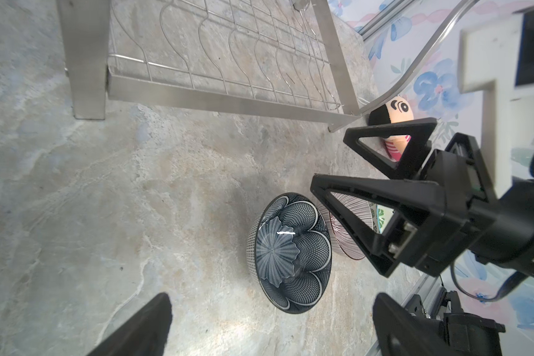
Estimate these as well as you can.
Q: Determine the axial distance between the fingertips and the navy-and-white grid-patterned ceramic bowl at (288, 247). Say it as you would aloud.
A: Fifteen centimetres
Q: How far is the navy-and-white grid-patterned ceramic bowl displaced sideways from the gripper fingers? Say it as you would aloud.
A: Right two centimetres
